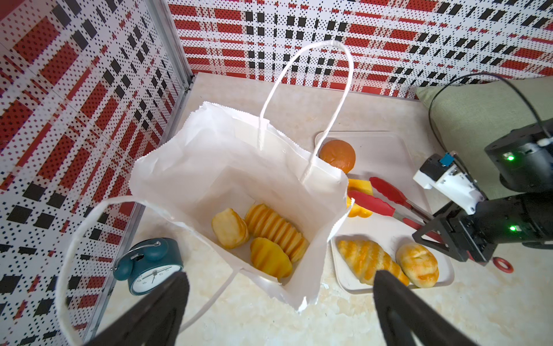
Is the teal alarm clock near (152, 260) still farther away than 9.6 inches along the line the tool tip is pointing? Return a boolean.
False

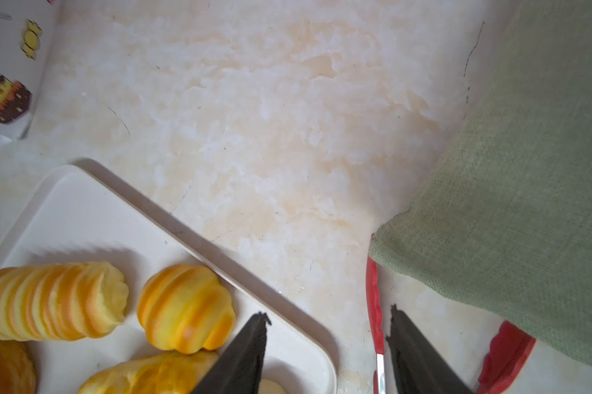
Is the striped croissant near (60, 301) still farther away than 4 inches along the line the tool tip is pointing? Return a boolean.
False

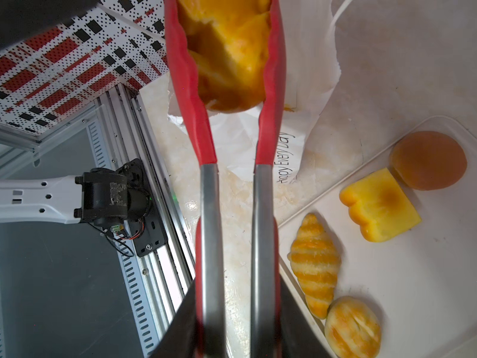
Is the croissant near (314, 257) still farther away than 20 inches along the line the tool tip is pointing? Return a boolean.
False

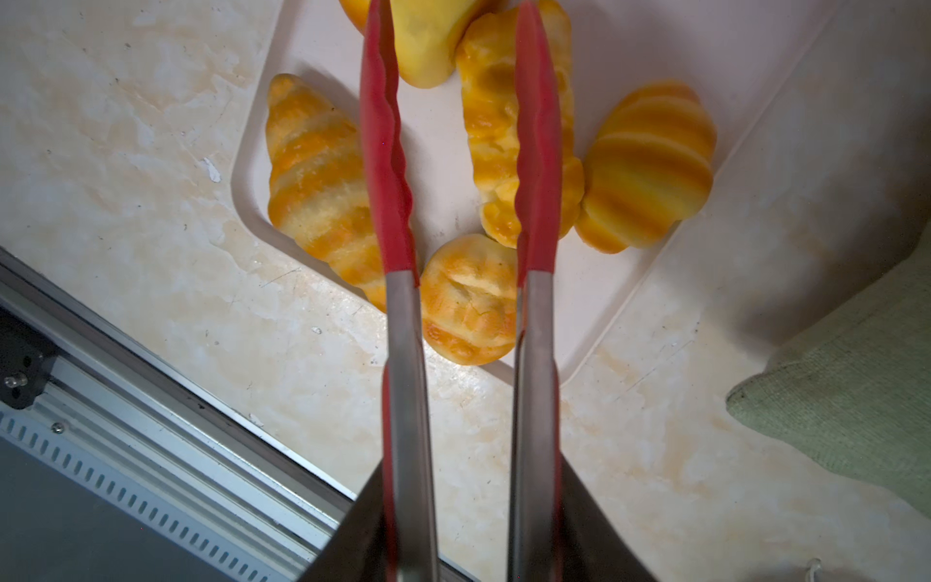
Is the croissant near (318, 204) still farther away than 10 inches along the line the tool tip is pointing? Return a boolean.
False

